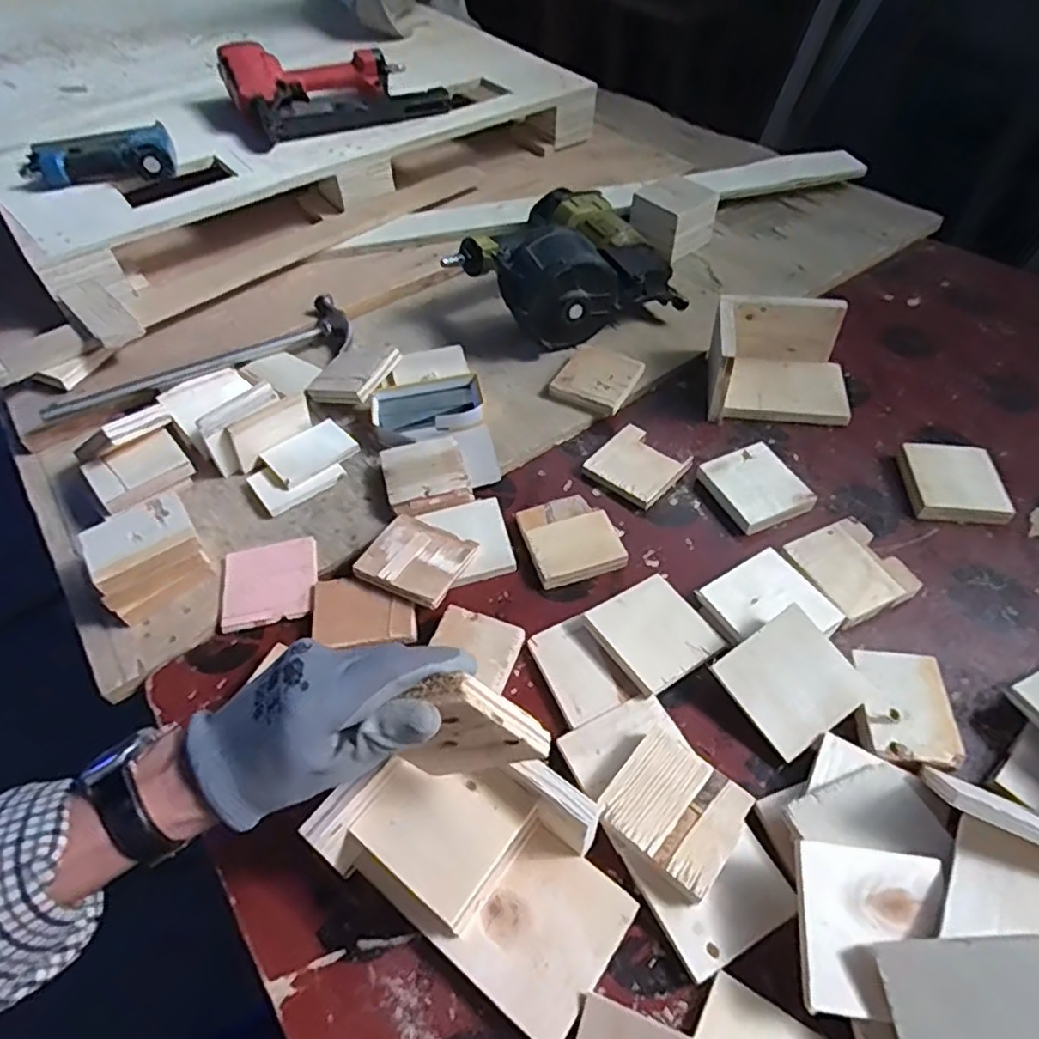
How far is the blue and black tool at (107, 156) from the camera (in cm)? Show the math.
Edge pixels: (21, 175), (174, 148)
Real size across the line of sight ~ 21.8 cm
Size in the image = sqrt((174 - 21)**2 + (175 - 148)**2) = 155 px
Focal length ~ 650 px
Depth = focal length * real size / size in the image = 650 * 21.8 / 155 = 91.4 cm
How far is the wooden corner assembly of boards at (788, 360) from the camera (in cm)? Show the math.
Edge pixels: (707, 366), (841, 366)
Real size across the line of sight ~ 15.5 cm
Size in the image = 841 - 707 = 134 px
Depth = focal length * real size / size in the image = 650 * 15.5 / 134 = 75.2 cm
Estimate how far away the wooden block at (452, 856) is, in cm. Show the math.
Edge pixels: (498, 768), (407, 890)
Real size across the line of sight ~ 10.5 cm
Size in the image = sqrt((498 - 407)**2 + (890 - 768)**2) = 152 px
Depth = focal length * real size / size in the image = 650 * 10.5 / 152 = 44.9 cm
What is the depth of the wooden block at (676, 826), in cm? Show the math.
Edge pixels: (616, 771), (729, 856)
Real size across the line of sight ~ 10.3 cm
Size in the image = sqrt((729 - 616)**2 + (856 - 771)**2) = 141 px
Depth = focal length * real size / size in the image = 650 * 10.3 / 141 = 47.5 cm
